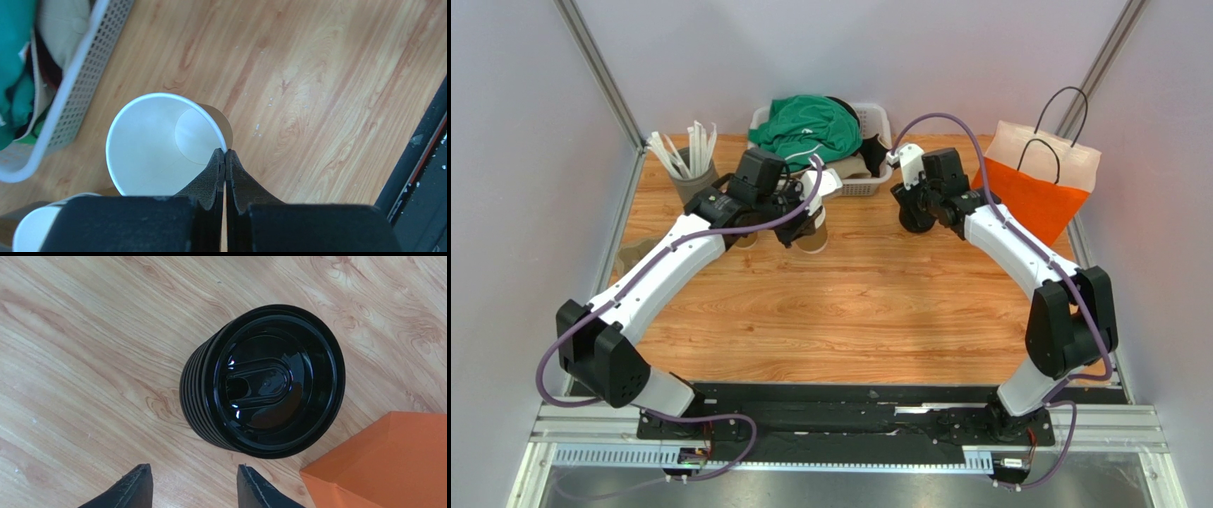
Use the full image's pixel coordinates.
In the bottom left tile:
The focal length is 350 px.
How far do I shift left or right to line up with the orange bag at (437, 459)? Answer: That's 15.6 centimetres to the right.
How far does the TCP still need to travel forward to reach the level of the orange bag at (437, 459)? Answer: Still 4.6 centimetres.
